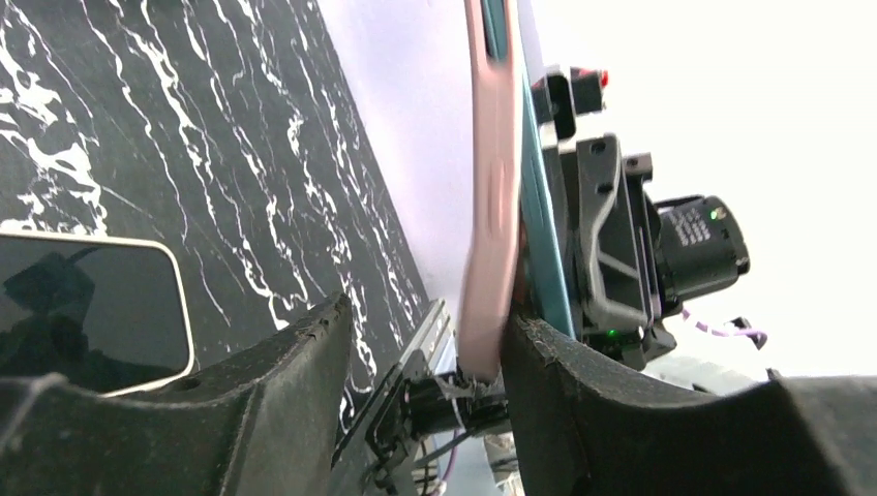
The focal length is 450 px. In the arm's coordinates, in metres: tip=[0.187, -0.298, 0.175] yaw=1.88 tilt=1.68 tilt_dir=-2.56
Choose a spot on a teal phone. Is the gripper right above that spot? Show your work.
Teal phone: at (540, 207)
Where the gripper would land: (69, 419)
Gap right in the picture ~ -0.021 m (measured parallel to the ground, though from here the point appears right of the landing spot)
Gap up in the picture ~ -0.002 m
Picture right, in the arm's axes = (cos(yaw), sin(yaw)) = (cos(1.88), sin(1.88)) = (-0.304, 0.953)
Picture up, in the arm's axes = (-sin(yaw), cos(yaw)) = (-0.953, -0.304)
Move = gap right * picture right + gap up * picture up = -0.021 * (-0.304, 0.953) + (-0.002) * (-0.953, -0.304) = (0.008, -0.019) m
New position = tip + move = (0.187, -0.298) + (0.008, -0.019) = (0.195, -0.317) m
Length of the move = sqrt(0.008**2 + (-0.019)**2) = 0.021 m
Lined up (within 0.02 m)? 0.021 >= 0.02, so no
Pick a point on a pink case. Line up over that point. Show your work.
Pink case: at (491, 186)
Where the gripper would land: (69, 419)
Gap right in the picture ~ -0.036 m (measured parallel to the ground, though from here the point appears right of the landing spot)
Gap up in the picture ~ -0.007 m (measured parallel to the ground, though from here the point appears above the landing spot)
Picture right, in the arm's axes = (cos(yaw), sin(yaw)) = (cos(1.88), sin(1.88)) = (-0.304, 0.953)
Picture up, in the arm's axes = (-sin(yaw), cos(yaw)) = (-0.953, -0.304)
Move = gap right * picture right + gap up * picture up = -0.036 * (-0.304, 0.953) + (-0.007) * (-0.953, -0.304) = (0.018, -0.032) m
New position = tip + move = (0.187, -0.298) + (0.018, -0.032) = (0.205, -0.330) m
Length of the move = sqrt(0.018**2 + (-0.032)**2) = 0.037 m
Lined up before the move (within 0.02 m)? 0.037 >= 0.02, so no
